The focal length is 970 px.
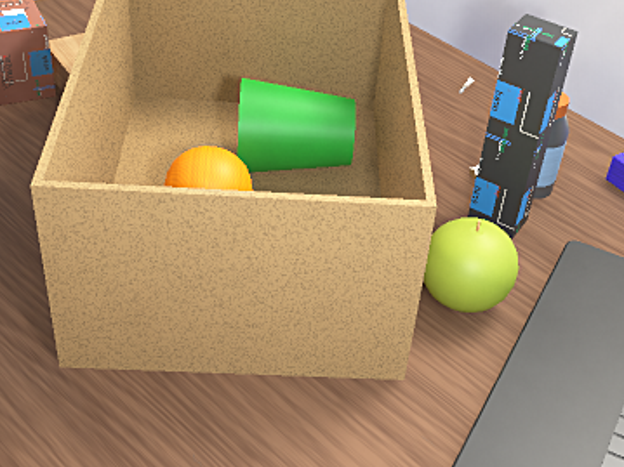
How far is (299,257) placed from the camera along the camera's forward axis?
0.664 metres

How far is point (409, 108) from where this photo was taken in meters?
0.747

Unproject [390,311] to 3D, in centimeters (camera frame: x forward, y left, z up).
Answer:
(69.7, -5.6, -5.6)

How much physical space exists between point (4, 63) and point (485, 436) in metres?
0.595

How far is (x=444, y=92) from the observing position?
107.2cm

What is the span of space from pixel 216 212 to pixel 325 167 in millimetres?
320

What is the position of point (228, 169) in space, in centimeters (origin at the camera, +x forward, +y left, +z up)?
(80.7, 6.8, 5.3)

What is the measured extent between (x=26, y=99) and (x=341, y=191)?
0.340 m

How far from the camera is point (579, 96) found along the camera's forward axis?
1.269 m

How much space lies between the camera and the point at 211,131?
980 mm

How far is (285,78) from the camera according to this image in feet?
3.296

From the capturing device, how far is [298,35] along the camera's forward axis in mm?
973

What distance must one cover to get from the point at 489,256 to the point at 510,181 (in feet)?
0.379

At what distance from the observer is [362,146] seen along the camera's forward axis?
0.976m
